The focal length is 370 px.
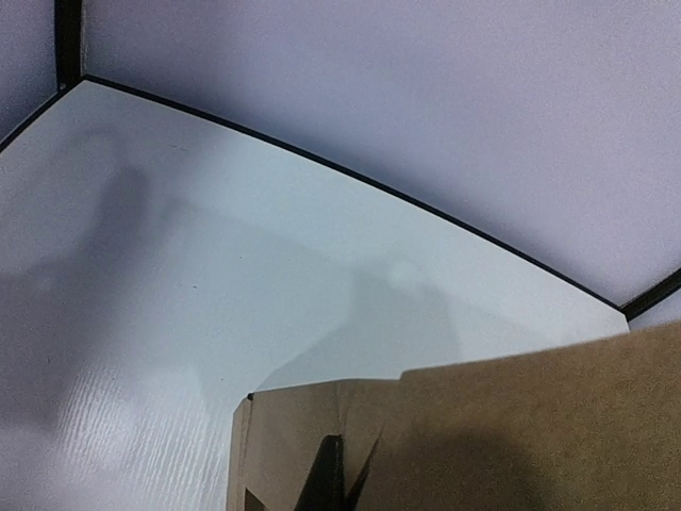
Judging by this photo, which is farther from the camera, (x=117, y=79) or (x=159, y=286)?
(x=117, y=79)

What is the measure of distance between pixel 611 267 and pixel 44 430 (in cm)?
85.7

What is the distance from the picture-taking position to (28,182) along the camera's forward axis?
289 millimetres

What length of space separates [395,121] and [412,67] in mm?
81

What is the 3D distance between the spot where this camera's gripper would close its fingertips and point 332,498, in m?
0.030

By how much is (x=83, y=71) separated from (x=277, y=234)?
1.411ft

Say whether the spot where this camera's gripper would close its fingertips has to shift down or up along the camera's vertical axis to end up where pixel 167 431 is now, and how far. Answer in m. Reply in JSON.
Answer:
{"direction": "down", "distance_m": 0.077}

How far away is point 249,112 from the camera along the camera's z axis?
0.473 meters

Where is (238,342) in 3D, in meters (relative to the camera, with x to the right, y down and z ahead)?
(-0.079, 0.073, 0.299)

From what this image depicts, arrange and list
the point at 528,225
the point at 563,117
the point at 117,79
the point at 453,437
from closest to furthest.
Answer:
the point at 453,437
the point at 563,117
the point at 117,79
the point at 528,225

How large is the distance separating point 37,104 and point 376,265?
0.536 meters

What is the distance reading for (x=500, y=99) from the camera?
39.7cm

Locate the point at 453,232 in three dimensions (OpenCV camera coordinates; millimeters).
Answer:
(177, -35, 507)

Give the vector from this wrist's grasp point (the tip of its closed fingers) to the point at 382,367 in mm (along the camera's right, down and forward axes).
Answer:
(47, 53, 246)

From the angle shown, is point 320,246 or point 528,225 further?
point 528,225

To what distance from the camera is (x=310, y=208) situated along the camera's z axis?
1.386 ft

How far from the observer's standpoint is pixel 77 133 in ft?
1.144

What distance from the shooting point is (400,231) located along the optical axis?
461mm

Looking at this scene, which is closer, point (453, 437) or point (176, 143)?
point (453, 437)

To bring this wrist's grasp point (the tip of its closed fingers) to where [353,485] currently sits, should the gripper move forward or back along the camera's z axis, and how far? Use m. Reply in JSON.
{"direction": "back", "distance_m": 0.021}

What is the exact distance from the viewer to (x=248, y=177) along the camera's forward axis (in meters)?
0.412

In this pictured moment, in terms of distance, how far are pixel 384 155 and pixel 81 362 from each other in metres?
0.441

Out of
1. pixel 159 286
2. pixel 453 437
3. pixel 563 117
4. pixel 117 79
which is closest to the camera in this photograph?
pixel 453 437

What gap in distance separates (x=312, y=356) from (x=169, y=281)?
0.473 ft

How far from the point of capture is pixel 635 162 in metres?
0.401

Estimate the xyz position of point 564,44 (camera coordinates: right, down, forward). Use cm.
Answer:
(27.4, -25.0, 31.8)

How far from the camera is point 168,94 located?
460 mm
